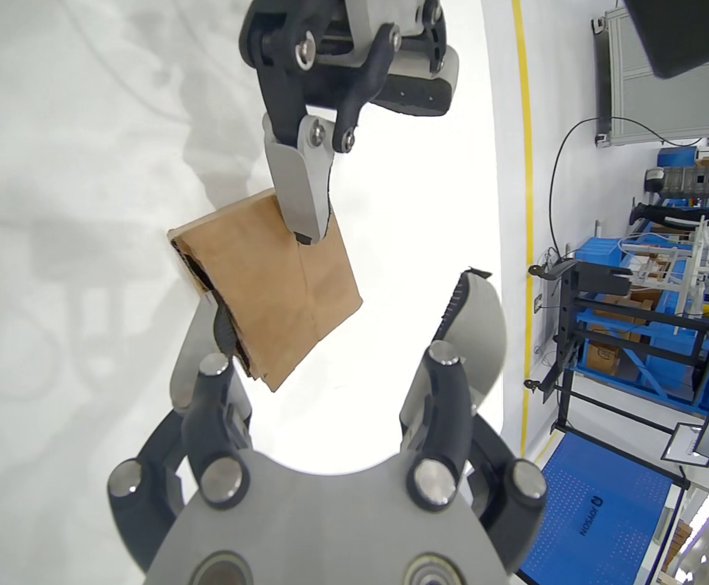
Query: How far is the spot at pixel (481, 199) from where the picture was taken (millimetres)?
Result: 363 mm.
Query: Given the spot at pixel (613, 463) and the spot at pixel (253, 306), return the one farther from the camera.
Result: The spot at pixel (613, 463).
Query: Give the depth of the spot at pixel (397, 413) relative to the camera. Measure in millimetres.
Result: 372 mm.
